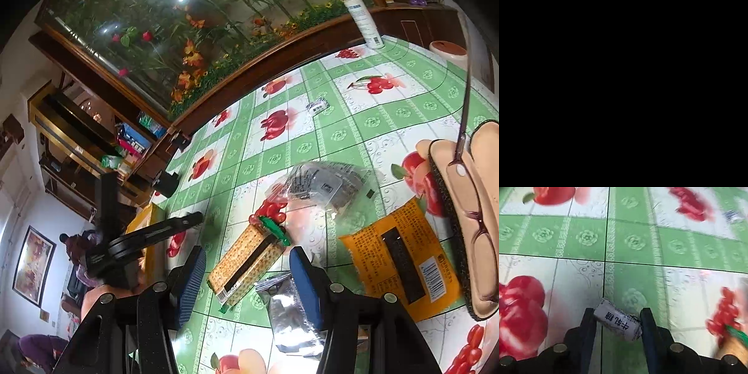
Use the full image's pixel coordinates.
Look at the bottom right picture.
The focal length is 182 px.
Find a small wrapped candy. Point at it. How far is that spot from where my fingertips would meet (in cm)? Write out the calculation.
Where the fingertips would meet: at (617, 313), depth ≈ 13.1 cm
Small wrapped candy: at (619, 321), depth ≈ 11.5 cm
Ahead = object depth − fingertip depth = 11.5 − 13.1 = -1.6 cm
Right of the fingertips ≈ 0.1 cm
Down from the fingertips ≈ 0.2 cm
Distance = √(ahead² + right² + down²) = √((-1.6)² + 0.1² + 0.2²) = 1.6 cm
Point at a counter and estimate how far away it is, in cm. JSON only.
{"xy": [573, 238], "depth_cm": 18.8}
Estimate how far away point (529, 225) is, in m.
0.19
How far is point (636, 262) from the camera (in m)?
0.18
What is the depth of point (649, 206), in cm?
23.6
